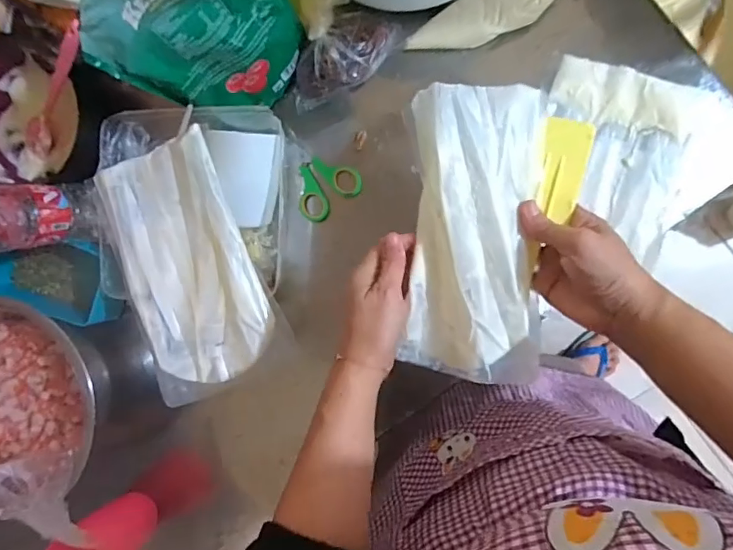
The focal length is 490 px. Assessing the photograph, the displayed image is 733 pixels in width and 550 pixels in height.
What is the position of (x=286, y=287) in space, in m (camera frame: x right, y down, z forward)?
(-0.104, 0.017, 0.625)

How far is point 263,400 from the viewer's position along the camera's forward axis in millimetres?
691

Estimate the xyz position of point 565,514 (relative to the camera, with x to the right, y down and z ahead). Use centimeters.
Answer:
(8.4, 10.2, 21.1)

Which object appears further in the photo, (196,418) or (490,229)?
(196,418)

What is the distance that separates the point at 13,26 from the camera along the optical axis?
0.478 metres

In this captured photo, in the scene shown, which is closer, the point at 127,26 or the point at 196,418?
the point at 127,26

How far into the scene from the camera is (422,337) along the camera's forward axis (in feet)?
1.473

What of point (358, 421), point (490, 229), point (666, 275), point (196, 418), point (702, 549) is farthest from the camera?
point (666, 275)

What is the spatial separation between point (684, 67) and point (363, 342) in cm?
43.7

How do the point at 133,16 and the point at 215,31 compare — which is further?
the point at 215,31

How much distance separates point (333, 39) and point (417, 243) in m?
0.242

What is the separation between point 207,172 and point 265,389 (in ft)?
1.145

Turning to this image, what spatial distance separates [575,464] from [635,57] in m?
0.416

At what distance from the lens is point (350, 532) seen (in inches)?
13.02

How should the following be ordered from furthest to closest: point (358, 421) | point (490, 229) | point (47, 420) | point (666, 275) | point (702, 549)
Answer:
point (666, 275) > point (47, 420) > point (490, 229) > point (358, 421) > point (702, 549)

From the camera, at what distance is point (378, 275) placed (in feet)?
1.288

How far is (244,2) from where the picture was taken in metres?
0.418

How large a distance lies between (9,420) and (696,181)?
785mm

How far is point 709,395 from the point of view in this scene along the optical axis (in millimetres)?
313

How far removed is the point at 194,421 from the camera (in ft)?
2.110

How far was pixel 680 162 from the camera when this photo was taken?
0.507 metres

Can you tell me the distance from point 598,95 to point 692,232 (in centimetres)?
89.9

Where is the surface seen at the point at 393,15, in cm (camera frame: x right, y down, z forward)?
(2.8, -27.7, 52.0)
